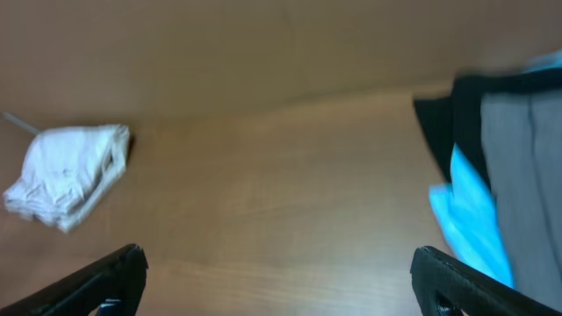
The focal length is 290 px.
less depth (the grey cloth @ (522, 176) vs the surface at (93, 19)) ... the grey cloth @ (522, 176)
